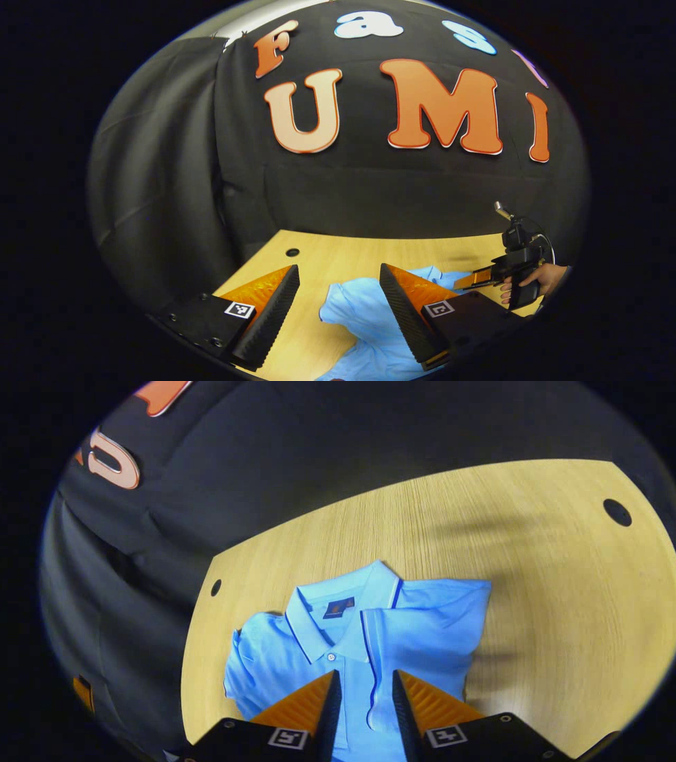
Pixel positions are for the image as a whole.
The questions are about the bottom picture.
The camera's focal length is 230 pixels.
Operator: Estimate the distance from the camera to the small dark label @ <338, 607>. Report lengths in cm. Tell me briefly.
Robot: 25.5cm, roughly.
Operator: What's the distance to the shirt @ <359, 636> from the camera position? Report lengths in cm. Tell me briefly.
Robot: Close to 21.2cm.
Operator: Is the point at <219, 572> or is the point at <519, 591> the farther one from the camera? Tell me briefly.
Robot: The point at <219, 572> is further.
Operator: I'd like the distance from the camera to the point at <319, 705>. Report lengths in cm. Tell me briefly.
Robot: About 9.7cm from the camera.
Operator: Compared with the point at <467, 631>, is the point at <382, 480> closer to the camera? (Y/N)
Robot: N.
Operator: For the point at <489, 619> and the point at <226, 666>, which is farther from the camera? Tell me briefly.
Robot: The point at <226, 666> is further away.
Operator: What's the spatial distance between the shirt @ <359, 636> and the small dark label @ <338, 607>? Report lengths in cm. Tell me briefly.
Robot: It's about 5.4cm.
